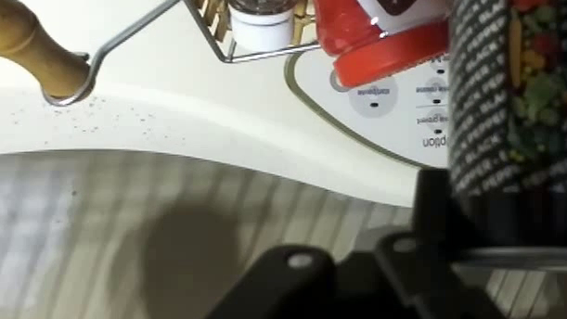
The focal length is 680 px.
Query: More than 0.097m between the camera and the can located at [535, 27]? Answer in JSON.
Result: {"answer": true}
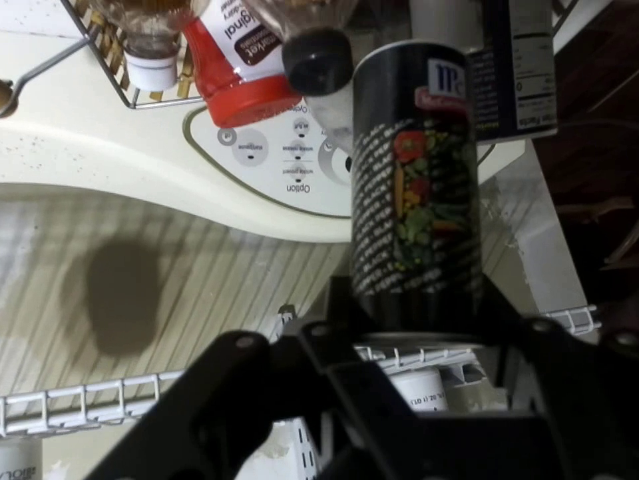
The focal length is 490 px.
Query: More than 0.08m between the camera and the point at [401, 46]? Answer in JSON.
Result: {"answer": true}
